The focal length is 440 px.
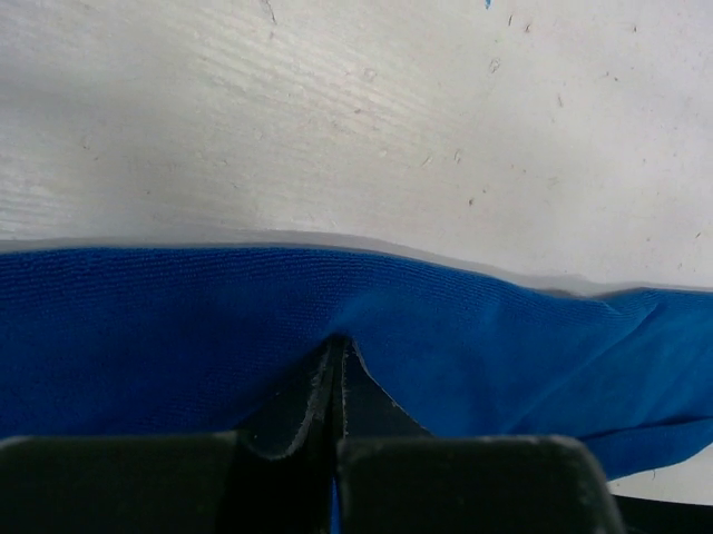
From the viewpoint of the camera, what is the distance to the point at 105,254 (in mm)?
109

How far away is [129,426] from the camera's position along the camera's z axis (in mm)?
130

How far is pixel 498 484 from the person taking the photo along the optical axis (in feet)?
0.103

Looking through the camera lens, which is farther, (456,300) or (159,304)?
(456,300)

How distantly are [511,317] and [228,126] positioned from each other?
0.131 meters

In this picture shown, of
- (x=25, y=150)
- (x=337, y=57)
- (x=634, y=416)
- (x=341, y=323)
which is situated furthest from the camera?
(x=634, y=416)

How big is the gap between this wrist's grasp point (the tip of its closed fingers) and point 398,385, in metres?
0.038

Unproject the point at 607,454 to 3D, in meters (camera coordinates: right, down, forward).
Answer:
(0.150, 0.113, 0.264)

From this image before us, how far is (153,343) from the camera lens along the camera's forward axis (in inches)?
4.84

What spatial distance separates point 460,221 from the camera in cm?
15.7

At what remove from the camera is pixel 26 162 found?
96 millimetres

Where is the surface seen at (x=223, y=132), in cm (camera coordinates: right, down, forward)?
(-3.6, -3.6, 11.2)

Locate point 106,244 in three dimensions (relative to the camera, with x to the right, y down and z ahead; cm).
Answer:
(-6.6, -0.7, 11.0)

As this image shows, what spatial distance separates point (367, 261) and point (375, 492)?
0.369ft

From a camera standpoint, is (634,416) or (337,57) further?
(634,416)

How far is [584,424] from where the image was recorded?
0.243 m

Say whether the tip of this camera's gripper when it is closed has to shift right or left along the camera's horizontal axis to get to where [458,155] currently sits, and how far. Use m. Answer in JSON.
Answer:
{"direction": "right", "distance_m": 0.040}

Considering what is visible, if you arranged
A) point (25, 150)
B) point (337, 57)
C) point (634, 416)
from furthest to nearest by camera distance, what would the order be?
point (634, 416), point (337, 57), point (25, 150)

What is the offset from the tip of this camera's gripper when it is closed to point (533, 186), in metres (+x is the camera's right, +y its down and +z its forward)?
(0.073, -0.057, 0.018)

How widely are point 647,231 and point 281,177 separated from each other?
0.186 meters

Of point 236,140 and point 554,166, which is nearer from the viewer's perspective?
point 236,140

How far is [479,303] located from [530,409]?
7.9 centimetres

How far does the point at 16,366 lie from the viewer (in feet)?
0.357

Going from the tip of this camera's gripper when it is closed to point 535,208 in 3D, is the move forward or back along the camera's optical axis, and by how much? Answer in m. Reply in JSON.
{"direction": "forward", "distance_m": 0.023}

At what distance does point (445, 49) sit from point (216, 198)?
0.081 meters

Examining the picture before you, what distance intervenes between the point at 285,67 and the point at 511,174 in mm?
90

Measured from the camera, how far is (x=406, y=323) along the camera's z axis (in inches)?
6.27
